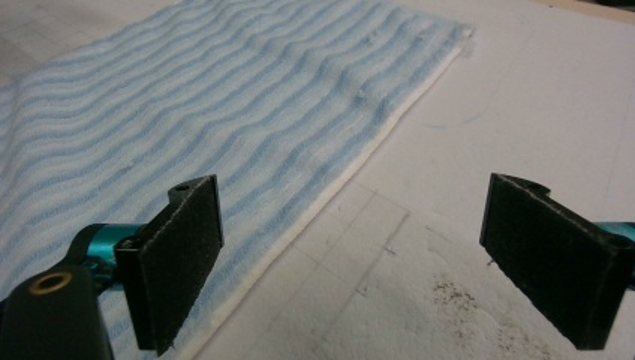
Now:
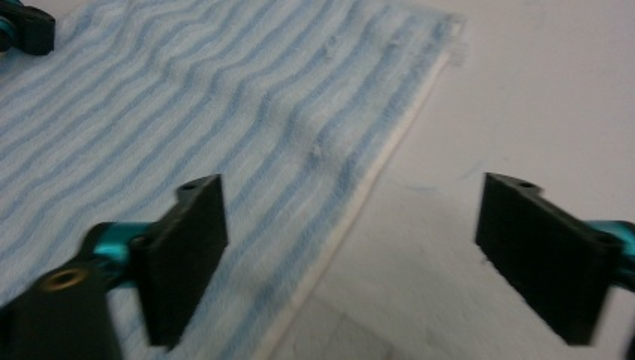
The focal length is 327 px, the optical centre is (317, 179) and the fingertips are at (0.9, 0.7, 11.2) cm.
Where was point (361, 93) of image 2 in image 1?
[394, 66]
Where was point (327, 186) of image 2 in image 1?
[366, 118]
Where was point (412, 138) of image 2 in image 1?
[430, 94]
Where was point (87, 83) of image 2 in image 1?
[187, 46]
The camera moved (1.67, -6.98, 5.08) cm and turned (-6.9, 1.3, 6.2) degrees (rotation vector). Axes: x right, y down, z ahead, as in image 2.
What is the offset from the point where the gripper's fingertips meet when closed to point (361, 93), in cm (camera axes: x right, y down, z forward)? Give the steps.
In image 1: (394, 66)
Lens distortion: small
Without the rotation = (394, 66) rotated by (6.9, -1.3, -6.2) degrees = (375, 13)
Shift in y = 13 - 93 = -80 px
Pixels from centre = 13 - 179 = -166 px
Depth = (focal length · move down - pixels from centre · move ahead) / shift = (327 · (-6.98) - (-166) · 5.08) / (-80) = (-2282.46 - (-843.28)) / (-80) = -1439.18 / (-80) = 18.0 cm
Right of the camera = (x - centre x) · depth / focal length = (361 - 317) · 18.0 / 327 = 2.4 cm
Down from the camera = (y - centre y) · depth / focal length = (93 - 179) · 18.0 / 327 = -4.7 cm
From the fingertips = (right, down, depth) - fingertips = (2.4, -4.7, 18.0) - (0.9, 0.7, 11.2) = (1.5, -5.4, 6.8) cm
Between the fingers? no
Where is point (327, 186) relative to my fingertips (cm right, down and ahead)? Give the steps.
In image 1: (366, 118)
Lens distortion: small
Without the rotation = (366, 118) rotated by (6.9, -1.3, -6.2) degrees = (351, 72)
Shift in y = 72 - 186 = -114 px
Pixels from centre = 72 - 179 = -107 px
Depth = (focal length · move down - pixels from centre · move ahead) / shift = (327 · (-6.98) - (-107) · 5.08) / (-114) = (-2282.46 - (-543.56)) / (-114) = -1738.9 / (-114) = 15.3 cm
Right of the camera = (x - centre x) · depth / focal length = (327 - 317) · 15.3 / 327 = 0.5 cm
Down from the camera = (y - centre y) · depth / focal length = (186 - 179) · 15.3 / 327 = 0.3 cm
From the fingertips = (right, down, depth) - fingertips = (0.5, 0.3, 15.3) - (0.9, 0.7, 11.2) = (-0.4, -0.4, 4.1) cm
Between the fingers? no
